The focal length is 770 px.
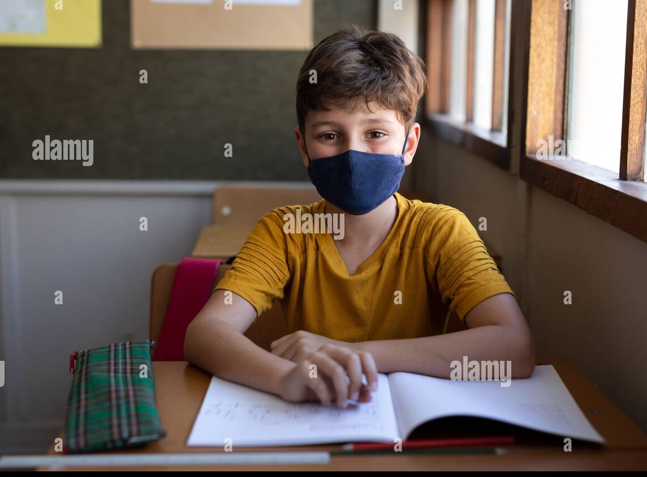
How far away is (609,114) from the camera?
4.72ft

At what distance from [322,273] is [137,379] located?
464mm

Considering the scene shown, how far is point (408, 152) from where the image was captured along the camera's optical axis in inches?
55.1

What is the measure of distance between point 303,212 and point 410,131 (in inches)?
9.5

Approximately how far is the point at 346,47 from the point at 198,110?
1.65m

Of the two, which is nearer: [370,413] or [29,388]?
[370,413]

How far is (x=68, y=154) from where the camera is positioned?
294 centimetres

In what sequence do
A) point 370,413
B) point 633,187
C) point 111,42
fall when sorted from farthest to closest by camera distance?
point 111,42
point 633,187
point 370,413

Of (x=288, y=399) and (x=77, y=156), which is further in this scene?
(x=77, y=156)

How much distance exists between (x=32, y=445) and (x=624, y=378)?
8.27 feet

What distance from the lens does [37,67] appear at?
286cm

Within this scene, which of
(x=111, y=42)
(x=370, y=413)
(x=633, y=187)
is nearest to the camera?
(x=370, y=413)

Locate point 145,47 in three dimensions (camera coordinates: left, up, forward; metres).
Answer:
(0.66, 0.71, 2.87)

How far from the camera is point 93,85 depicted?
9.44 ft

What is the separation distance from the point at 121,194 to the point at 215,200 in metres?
0.43

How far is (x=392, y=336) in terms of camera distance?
1345 millimetres

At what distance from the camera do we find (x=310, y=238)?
1.37m

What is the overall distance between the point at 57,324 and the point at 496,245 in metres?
1.82

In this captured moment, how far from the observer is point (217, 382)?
1.05m

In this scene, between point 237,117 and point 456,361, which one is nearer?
point 456,361

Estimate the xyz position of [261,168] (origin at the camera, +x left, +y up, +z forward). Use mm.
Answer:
(239, 267, 2959)

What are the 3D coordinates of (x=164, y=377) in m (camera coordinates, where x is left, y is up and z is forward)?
(0.22, -0.19, 1.08)

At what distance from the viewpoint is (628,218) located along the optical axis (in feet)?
3.64
